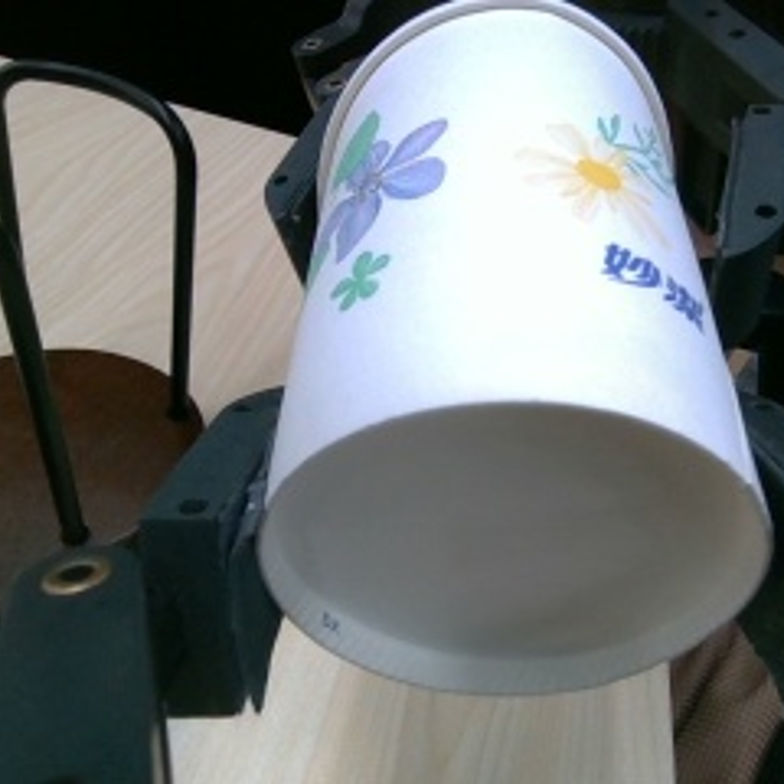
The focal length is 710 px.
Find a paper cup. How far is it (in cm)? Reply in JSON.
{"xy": [517, 530], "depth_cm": 6.9}
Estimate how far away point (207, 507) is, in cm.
6.8
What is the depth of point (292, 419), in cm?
6.8
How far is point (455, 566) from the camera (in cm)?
7.3
